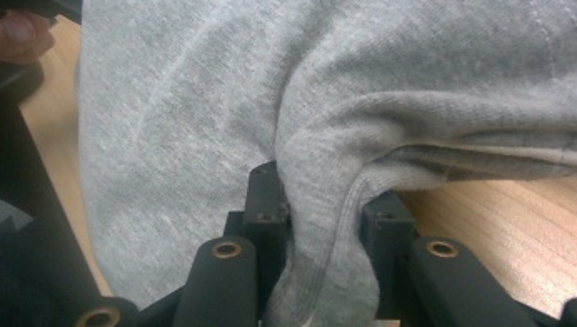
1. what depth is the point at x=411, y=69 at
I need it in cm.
8.7
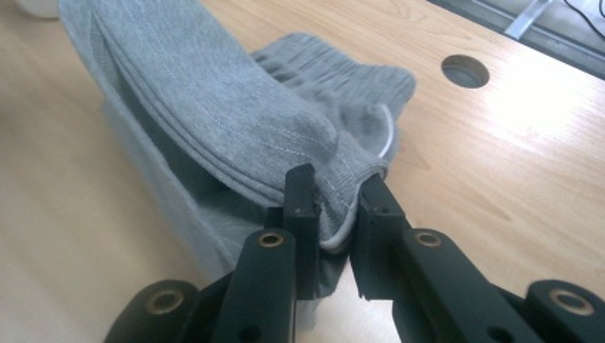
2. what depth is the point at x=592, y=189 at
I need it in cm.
26.0
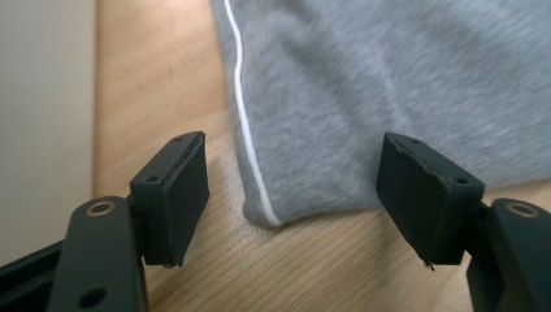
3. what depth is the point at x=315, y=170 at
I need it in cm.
9.3
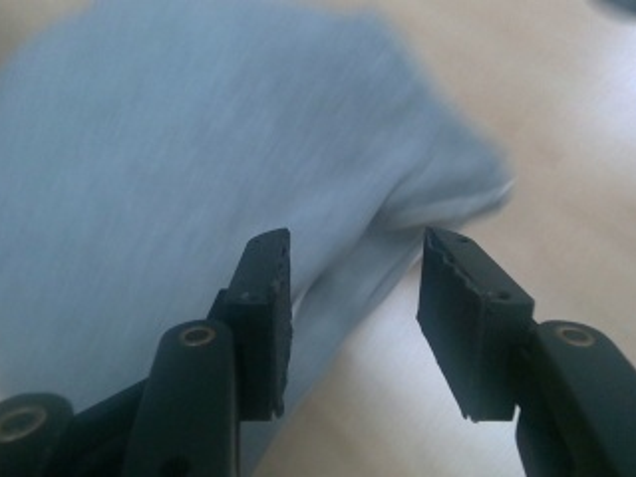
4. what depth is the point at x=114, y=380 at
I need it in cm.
17.6
